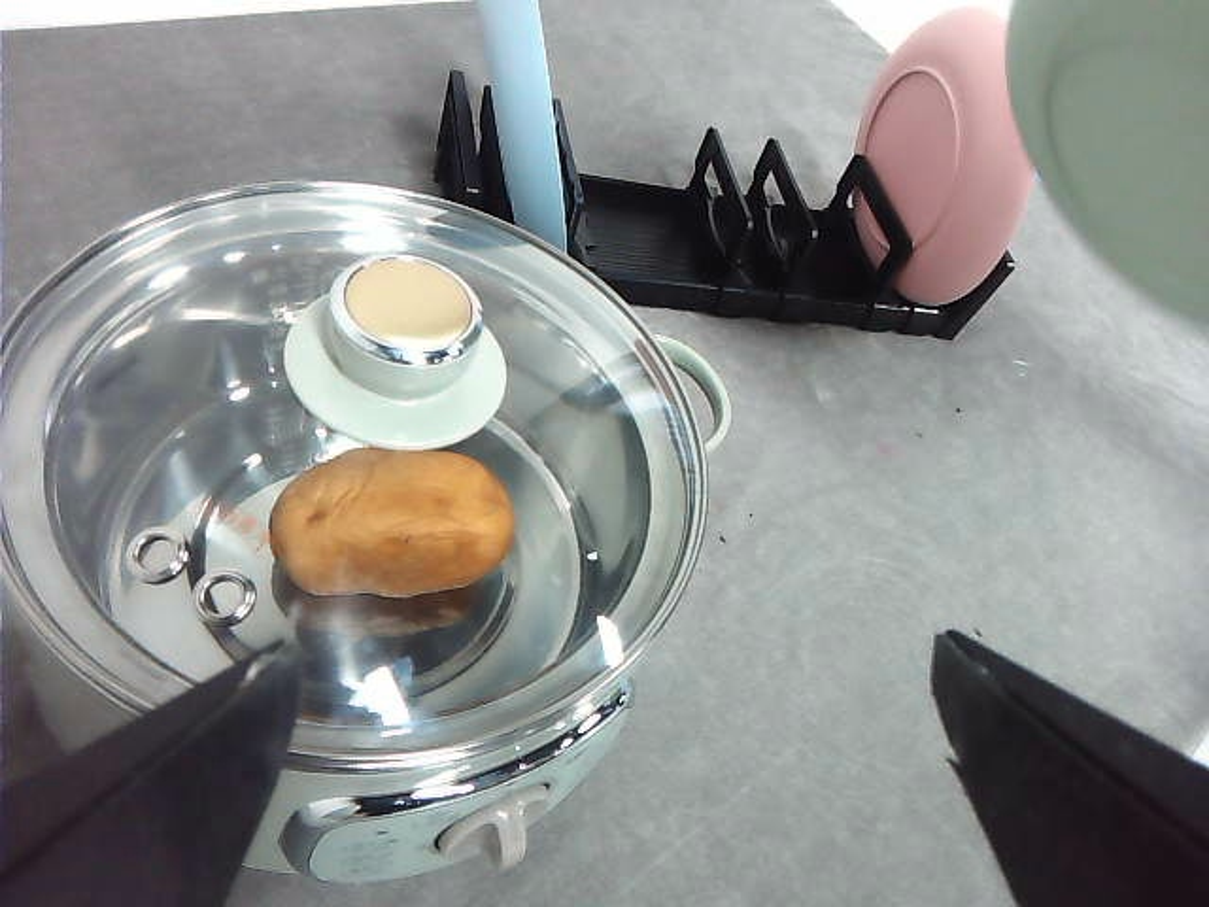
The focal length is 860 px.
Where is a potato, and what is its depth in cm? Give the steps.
Pixel: (374, 520)
Endpoints: (271, 519), (512, 526)
Apparent size = √((512 - 271)² + (526 - 519)²) = 241 px
True size ≈ 9.2 cm
Depth = focal length · true size / apparent size = 860 · 9.2 / 241 = 32.8 cm
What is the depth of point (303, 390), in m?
0.267
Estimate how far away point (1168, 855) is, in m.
0.074
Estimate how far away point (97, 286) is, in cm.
30.7
